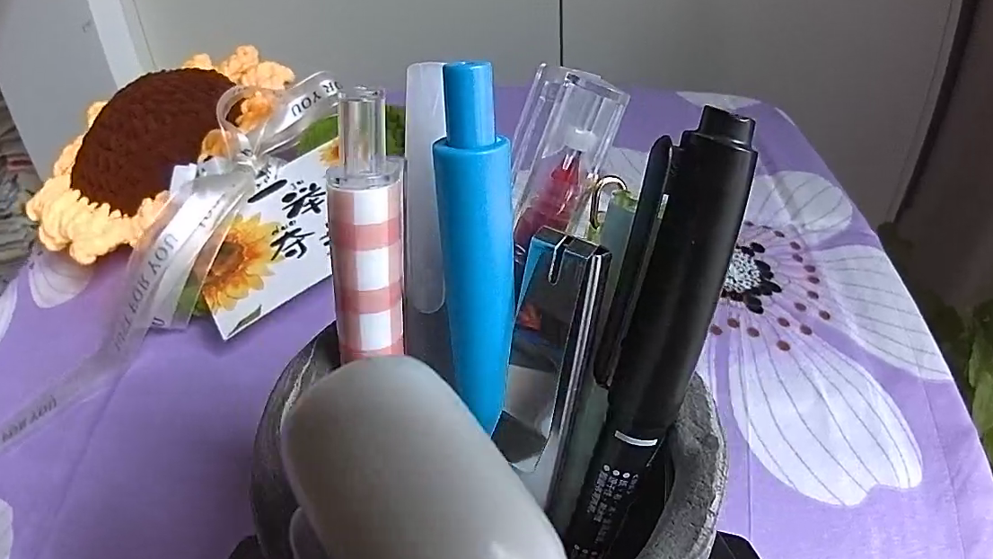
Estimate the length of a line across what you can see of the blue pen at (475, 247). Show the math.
True size ≈ 1.0 cm
Edge pixels: (441, 250), (512, 244)
Apparent size = √((512 - 441)² + (250 - 244)²) = 71 px
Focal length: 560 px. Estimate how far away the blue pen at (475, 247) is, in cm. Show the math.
Depth = focal length · true size / apparent size = 560 · 1.0 / 71 = 7.9 cm
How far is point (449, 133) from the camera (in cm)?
7.5
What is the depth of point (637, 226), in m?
0.081
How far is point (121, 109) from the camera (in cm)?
27.3
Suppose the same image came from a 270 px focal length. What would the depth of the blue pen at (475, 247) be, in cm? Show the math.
Depth = focal length · true size / apparent size = 270 · 1.0 / 71 = 3.8 cm
